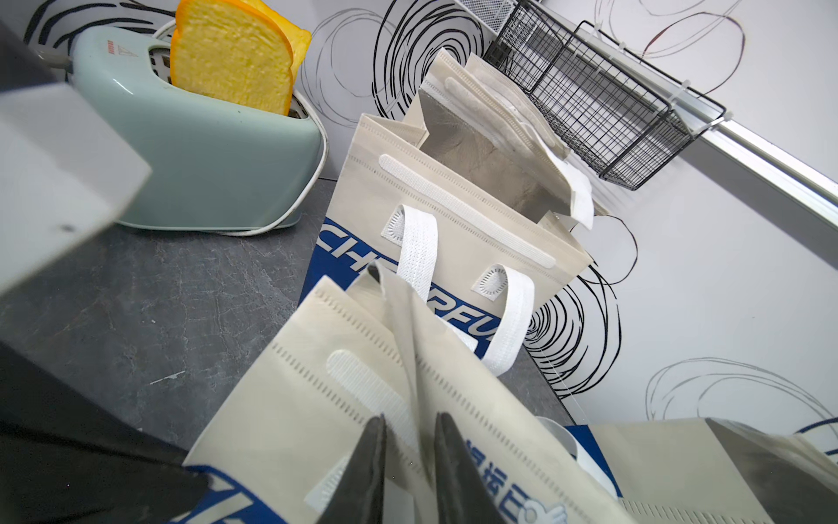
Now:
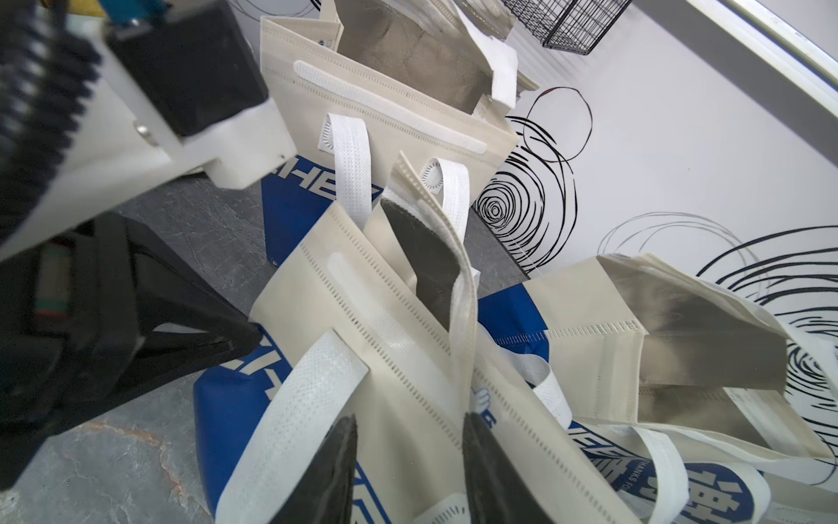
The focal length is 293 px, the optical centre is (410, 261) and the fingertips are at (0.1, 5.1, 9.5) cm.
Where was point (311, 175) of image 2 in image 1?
[366, 259]
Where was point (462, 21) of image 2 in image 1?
[540, 145]
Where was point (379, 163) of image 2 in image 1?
[441, 260]
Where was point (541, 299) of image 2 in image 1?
[616, 455]
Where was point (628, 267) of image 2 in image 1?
[754, 445]
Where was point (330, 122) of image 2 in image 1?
[403, 213]
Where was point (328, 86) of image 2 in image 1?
[407, 180]
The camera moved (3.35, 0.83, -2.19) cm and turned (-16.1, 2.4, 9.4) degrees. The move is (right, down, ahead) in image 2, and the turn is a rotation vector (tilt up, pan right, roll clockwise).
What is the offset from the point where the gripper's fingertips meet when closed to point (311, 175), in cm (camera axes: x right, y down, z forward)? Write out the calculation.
In image 1: (366, 259)
Lens distortion: small
With the camera's turn undone = (366, 259) rotated by (16.1, -2.4, -9.4) degrees = (345, 183)
Parallax in x = 345 - 311 = 34 px
Pixels from centre = 345 - 410 = -65 px
Depth = (focal length * move right - pixels from centre * move ahead) / parallax = (293 * 3.35 - (-65) * (-2.19)) / 34 = (981.55 - 142.35) / 34 = 839.2 / 34 = 24.7 cm
Right of the camera ~ -8.3 cm
Down from the camera ~ -6.7 cm
Offset = (right, down, depth) - fingertips = (-8.3, -6.7, 24.7) - (0.1, 5.1, 9.5) = (-8.4, -11.8, 15.2) cm
If I closed now, would that point be between the fingertips? no
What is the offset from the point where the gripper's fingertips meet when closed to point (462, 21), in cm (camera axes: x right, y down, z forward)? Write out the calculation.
In image 1: (540, 145)
Lens distortion: small
With the camera's turn undone = (540, 145) rotated by (16.1, -2.4, -9.4) degrees = (517, 14)
Parallax in x = 517 - 462 = 55 px
Pixels from centre = 517 - 410 = 107 px
Depth = (focal length * move right - pixels from centre * move ahead) / parallax = (293 * 3.35 - 107 * (-2.19)) / 55 = (981.55 - (-234.33)) / 55 = 1215.88 / 55 = 22.1 cm
Right of the camera ~ 4.0 cm
Down from the camera ~ -16.8 cm
Offset = (right, down, depth) - fingertips = (4.0, -16.8, 22.1) - (0.1, 5.1, 9.5) = (3.9, -21.9, 12.6) cm
If I closed now, would that point be between the fingertips? no
